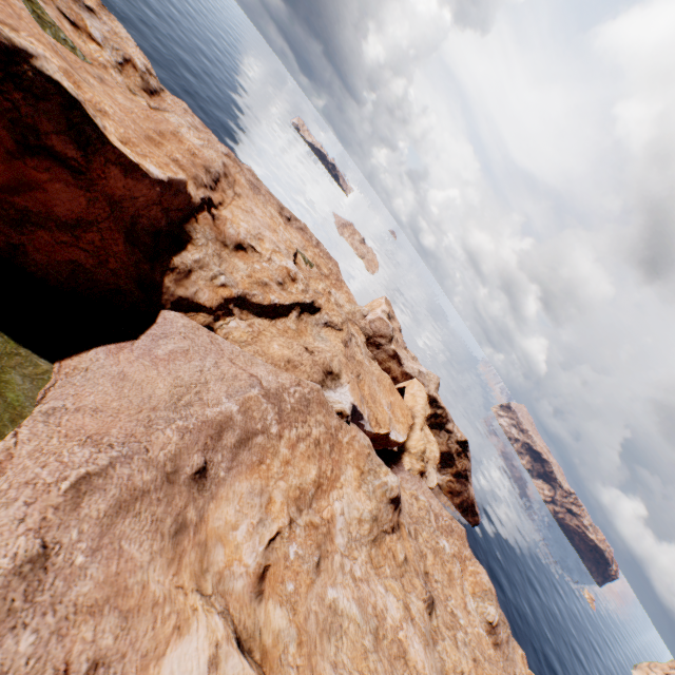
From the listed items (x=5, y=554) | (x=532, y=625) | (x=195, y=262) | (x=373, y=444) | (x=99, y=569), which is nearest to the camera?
(x=5, y=554)

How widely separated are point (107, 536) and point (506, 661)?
51.9 meters

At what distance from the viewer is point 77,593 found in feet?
35.2

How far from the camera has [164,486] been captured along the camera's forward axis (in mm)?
15008

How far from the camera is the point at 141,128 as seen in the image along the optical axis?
27.0 m

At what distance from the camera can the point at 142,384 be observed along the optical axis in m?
18.8

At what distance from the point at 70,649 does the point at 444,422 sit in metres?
68.1

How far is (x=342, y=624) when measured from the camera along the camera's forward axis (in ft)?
64.0

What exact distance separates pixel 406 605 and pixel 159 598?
19777 mm

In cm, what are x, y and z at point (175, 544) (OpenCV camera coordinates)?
(-679, 869, 1415)

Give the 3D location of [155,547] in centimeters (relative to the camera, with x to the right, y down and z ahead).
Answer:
(-715, 827, 1327)

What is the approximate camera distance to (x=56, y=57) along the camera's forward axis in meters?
18.0

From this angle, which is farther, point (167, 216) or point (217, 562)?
point (167, 216)

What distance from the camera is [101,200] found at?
1773 centimetres

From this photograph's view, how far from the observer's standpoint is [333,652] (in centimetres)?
1827

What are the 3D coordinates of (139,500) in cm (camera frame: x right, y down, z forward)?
(-805, 663, 1373)

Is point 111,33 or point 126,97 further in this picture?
point 111,33

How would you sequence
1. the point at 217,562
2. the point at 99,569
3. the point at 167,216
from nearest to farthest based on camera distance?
the point at 99,569 < the point at 217,562 < the point at 167,216

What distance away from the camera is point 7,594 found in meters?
9.47

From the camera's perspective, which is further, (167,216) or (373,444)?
(373,444)

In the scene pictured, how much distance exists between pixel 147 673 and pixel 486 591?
153ft

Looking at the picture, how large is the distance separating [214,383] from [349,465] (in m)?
14.2

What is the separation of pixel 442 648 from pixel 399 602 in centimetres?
528
